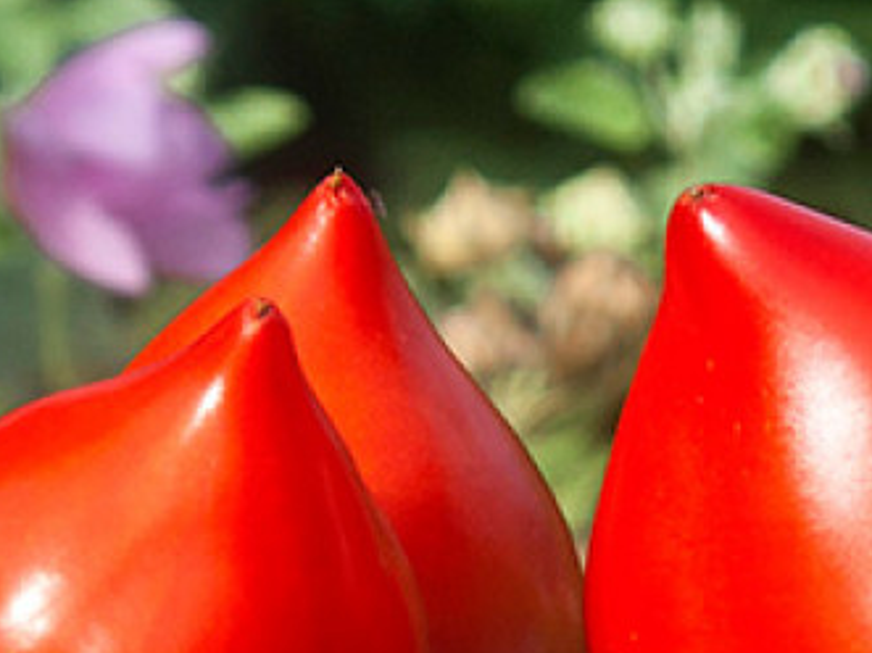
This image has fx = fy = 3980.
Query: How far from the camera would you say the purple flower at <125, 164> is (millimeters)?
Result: 658 millimetres.
